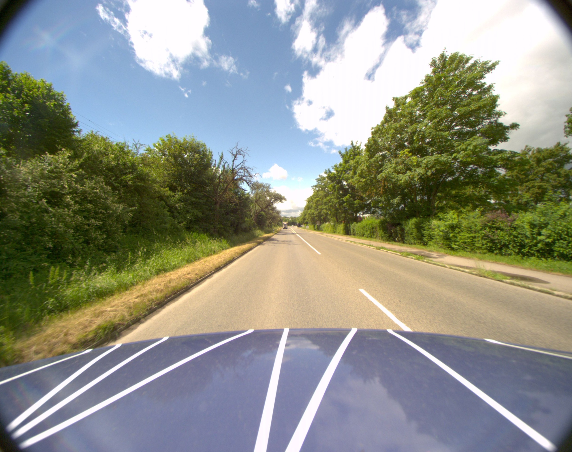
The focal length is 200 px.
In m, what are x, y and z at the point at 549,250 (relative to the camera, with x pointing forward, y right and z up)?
(7.51, 9.81, -0.84)

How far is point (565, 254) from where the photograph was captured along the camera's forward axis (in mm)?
6987

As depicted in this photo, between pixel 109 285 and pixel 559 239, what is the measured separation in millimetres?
14304

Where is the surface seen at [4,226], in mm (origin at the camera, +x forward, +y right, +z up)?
(5000, -7022, 43)

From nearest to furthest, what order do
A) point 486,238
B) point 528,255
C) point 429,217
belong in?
point 528,255 → point 486,238 → point 429,217

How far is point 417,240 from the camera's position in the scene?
1508cm

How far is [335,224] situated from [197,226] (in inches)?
1209

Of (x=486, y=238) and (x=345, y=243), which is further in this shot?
(x=345, y=243)

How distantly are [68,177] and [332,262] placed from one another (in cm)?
1012

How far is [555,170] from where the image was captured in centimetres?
2359

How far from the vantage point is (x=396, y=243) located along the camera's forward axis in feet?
58.1

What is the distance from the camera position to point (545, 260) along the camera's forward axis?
767 centimetres

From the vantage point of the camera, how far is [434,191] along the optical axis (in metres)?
15.8

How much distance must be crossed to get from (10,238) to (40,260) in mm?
974

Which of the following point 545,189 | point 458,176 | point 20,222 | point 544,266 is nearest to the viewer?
point 20,222

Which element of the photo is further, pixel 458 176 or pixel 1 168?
pixel 458 176

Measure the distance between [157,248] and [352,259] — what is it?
948 centimetres

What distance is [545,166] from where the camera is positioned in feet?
76.3

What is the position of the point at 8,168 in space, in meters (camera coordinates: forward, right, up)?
(5.69, -7.88, 1.68)

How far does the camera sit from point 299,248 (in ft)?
48.1

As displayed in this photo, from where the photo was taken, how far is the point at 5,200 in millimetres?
5881

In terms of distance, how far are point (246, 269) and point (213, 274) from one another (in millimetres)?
1402

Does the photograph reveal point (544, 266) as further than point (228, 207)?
No
